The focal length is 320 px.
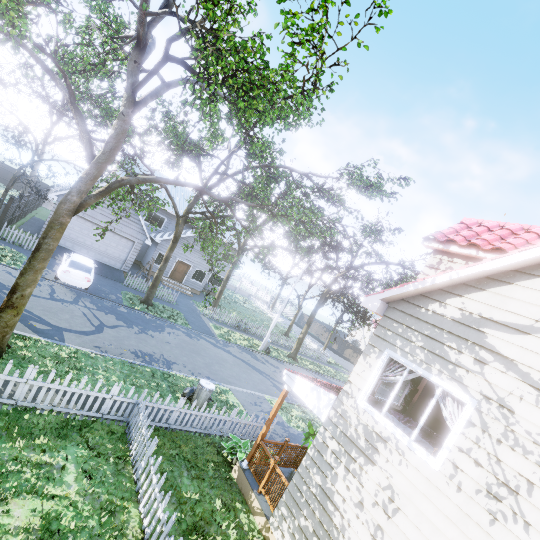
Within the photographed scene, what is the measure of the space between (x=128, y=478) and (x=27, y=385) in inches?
129

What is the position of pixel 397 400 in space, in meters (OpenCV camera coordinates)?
(14.46, 14.91, 35.63)

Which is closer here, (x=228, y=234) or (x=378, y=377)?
(x=378, y=377)

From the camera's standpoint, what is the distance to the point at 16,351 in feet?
31.7

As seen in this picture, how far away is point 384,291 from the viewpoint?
749 cm

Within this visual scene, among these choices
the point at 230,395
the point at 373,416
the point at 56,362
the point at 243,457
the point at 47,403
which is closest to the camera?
the point at 373,416

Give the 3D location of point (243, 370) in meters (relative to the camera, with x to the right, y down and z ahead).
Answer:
(-1.61, 6.09, 18.84)

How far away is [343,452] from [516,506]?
3.08 meters

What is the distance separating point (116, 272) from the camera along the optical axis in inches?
917

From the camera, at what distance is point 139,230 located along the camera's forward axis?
947 inches

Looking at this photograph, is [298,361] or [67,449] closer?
[67,449]

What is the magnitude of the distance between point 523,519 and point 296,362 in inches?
940

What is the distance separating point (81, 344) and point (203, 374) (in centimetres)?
560

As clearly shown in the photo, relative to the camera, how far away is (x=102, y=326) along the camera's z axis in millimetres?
14729

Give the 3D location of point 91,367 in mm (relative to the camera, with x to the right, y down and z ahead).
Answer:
(-6249, 3455, 10977)

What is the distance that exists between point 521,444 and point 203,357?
15005 mm

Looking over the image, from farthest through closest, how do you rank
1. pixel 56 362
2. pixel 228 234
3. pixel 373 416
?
pixel 228 234, pixel 56 362, pixel 373 416

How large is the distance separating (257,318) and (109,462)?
30356 mm

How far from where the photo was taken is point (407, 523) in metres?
5.39

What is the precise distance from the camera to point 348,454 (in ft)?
22.0

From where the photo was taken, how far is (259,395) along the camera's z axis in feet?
54.0

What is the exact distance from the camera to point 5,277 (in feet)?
47.5
